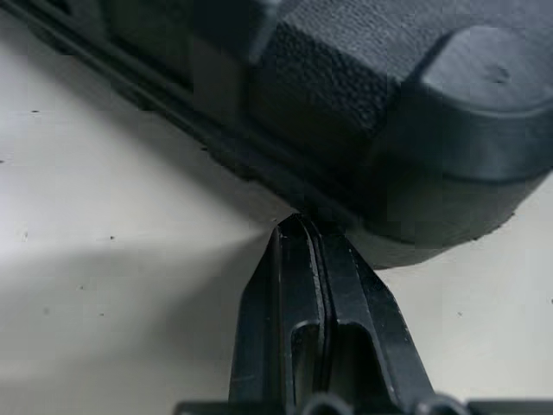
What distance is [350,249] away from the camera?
7.4cm

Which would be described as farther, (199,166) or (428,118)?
(199,166)

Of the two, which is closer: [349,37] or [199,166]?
[349,37]

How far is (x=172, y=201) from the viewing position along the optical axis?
0.349ft

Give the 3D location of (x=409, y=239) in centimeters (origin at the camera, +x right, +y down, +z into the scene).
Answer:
(2.9, 0.7, 7.5)

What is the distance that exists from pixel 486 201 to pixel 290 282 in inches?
1.57

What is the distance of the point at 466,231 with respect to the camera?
72 millimetres

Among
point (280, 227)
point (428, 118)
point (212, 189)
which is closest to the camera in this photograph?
point (428, 118)

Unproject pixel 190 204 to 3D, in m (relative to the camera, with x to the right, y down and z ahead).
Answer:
(-0.027, -0.001, 0.106)

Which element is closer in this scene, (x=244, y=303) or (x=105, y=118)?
(x=244, y=303)

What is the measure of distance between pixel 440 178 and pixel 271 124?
36 millimetres

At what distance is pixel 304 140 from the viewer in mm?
72

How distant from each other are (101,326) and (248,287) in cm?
5.1

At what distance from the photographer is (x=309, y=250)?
74mm

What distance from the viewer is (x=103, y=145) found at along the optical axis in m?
0.114

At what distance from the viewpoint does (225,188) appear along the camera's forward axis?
109 millimetres

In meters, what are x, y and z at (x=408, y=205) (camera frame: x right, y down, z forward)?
(0.026, -0.001, 0.067)

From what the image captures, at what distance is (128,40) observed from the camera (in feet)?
0.297

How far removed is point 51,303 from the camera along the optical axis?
9.4 centimetres

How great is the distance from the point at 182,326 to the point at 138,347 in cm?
1.2

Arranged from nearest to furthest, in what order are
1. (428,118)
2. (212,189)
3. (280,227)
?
(428,118), (280,227), (212,189)

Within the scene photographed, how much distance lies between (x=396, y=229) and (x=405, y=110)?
0.027m
